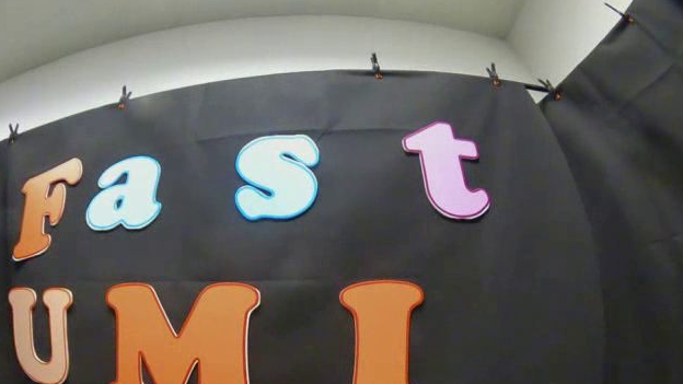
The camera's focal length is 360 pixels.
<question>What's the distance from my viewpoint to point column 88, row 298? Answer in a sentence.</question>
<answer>From the viewpoint of this photo, point column 88, row 298 is 60.4cm away.</answer>
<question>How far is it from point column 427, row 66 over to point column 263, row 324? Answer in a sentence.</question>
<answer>Point column 263, row 324 lies at a distance from point column 427, row 66 of about 122.5cm.</answer>
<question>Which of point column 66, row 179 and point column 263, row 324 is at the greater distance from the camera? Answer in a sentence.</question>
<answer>From the camera's viewpoint, the farther of point column 66, row 179 and point column 263, row 324 is point column 66, row 179.</answer>
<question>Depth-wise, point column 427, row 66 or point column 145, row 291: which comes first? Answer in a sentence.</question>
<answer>Measured from the camera, the closer of point column 427, row 66 and point column 145, row 291 is point column 145, row 291.</answer>
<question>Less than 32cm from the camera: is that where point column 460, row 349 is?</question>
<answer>Nope</answer>
